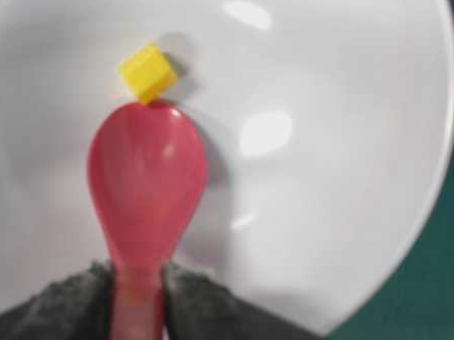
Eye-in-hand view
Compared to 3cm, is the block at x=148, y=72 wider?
no

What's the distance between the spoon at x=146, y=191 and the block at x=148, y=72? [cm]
around 4.3cm

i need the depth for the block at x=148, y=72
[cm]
around 21.3cm

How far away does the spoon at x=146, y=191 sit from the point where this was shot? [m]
around 0.196m

